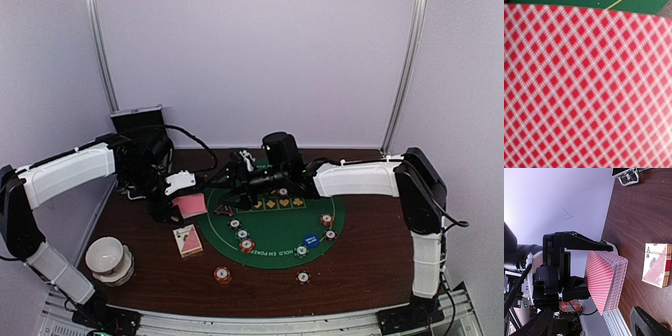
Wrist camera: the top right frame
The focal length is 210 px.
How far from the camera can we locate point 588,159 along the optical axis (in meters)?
0.057

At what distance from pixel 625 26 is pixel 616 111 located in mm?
22

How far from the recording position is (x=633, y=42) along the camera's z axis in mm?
52

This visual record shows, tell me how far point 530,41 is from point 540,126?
23 millimetres

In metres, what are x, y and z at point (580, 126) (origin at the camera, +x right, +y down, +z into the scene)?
(-0.002, 0.011, 0.055)

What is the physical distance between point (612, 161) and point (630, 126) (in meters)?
0.012

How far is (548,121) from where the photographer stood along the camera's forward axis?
55 mm

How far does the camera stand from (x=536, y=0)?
0.676ft

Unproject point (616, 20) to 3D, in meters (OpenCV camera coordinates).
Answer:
(0.008, -0.016, 0.051)

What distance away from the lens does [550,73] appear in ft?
0.174

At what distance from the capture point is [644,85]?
5.4 centimetres

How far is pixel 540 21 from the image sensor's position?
5.1 cm

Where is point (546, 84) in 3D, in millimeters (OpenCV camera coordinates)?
(-11, 0, 53)

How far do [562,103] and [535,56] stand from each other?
14 millimetres

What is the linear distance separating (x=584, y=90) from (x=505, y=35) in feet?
0.085

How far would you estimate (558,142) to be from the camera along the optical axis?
0.184 feet

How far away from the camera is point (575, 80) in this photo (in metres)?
0.053
